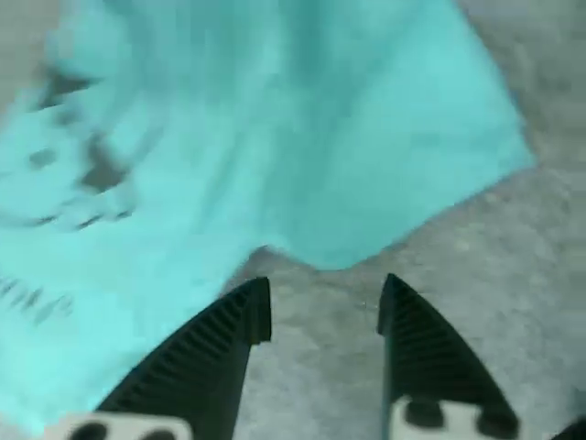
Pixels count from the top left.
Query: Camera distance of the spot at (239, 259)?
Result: 227 millimeters
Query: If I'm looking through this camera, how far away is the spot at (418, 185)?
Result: 213 millimeters
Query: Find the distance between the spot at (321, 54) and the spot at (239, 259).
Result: 114 millimeters
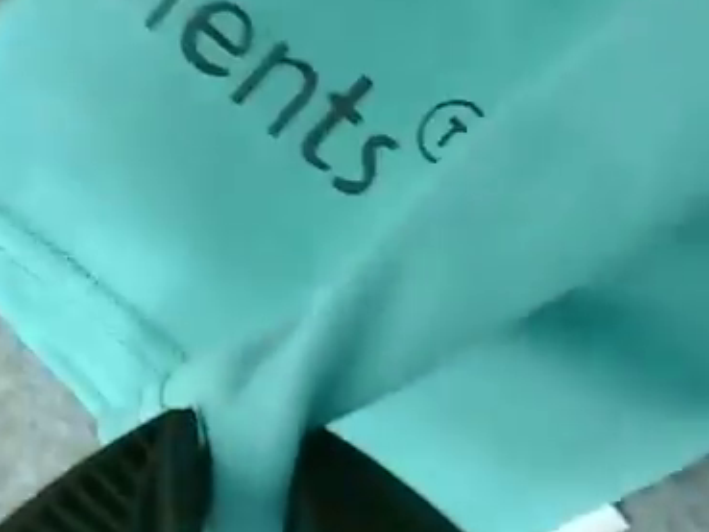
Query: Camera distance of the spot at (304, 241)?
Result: 164 millimeters
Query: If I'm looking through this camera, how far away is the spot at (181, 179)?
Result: 165 millimeters
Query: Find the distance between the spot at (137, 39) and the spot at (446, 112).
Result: 59 millimeters
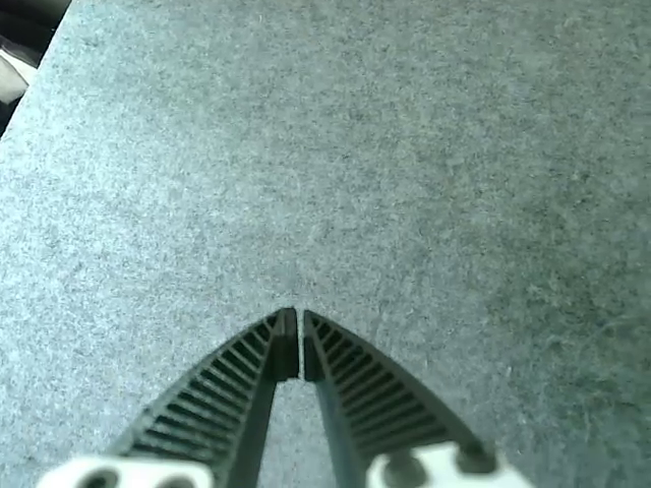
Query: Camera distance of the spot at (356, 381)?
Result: 101 millimeters
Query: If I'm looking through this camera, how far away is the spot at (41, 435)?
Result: 340 millimeters
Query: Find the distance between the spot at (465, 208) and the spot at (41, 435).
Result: 355 millimeters
